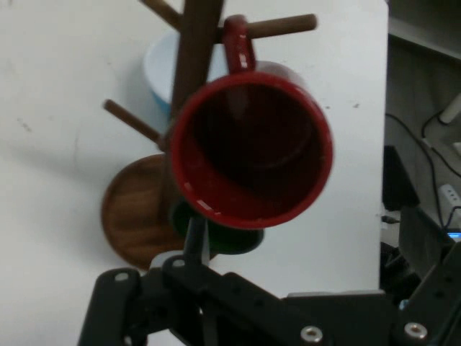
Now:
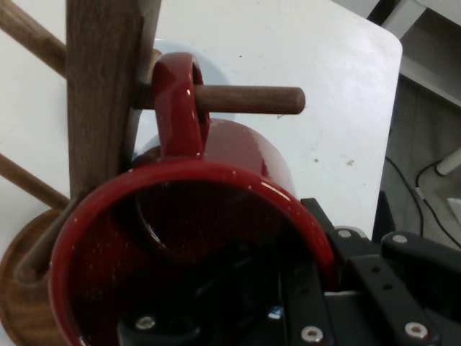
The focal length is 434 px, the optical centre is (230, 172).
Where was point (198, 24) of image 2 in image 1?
hidden
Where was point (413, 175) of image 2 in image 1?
[418, 128]
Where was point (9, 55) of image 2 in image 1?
[71, 57]
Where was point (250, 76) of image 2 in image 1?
[261, 47]
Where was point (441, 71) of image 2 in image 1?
[430, 27]
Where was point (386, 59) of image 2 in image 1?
[374, 17]
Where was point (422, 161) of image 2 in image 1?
[425, 114]
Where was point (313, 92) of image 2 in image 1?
[316, 53]
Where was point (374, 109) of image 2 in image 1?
[369, 60]
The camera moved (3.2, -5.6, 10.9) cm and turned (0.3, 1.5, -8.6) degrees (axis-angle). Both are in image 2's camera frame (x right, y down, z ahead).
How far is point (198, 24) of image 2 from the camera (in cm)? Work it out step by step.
Match in image 1: hidden, so can't triangulate
Depth ≈ 57.1 cm
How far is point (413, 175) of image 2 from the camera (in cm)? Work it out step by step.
Match in image 1: (418, 128)
Lens distortion: small
Without the rotation = (418, 128) rotated by (-0.3, -1.5, 8.6) degrees = (409, 158)
Shift in y = 158 - 175 = -17 px
Pixels from centre = 158 - 172 = -14 px
Depth = (focal length * move down - pixels from centre * move ahead) / shift = (434 * (-5.6) - (-14) * 10.9) / (-17) = (-2430.4 - (-152.6)) / (-17) = -2277.8 / (-17) = 134.0 cm
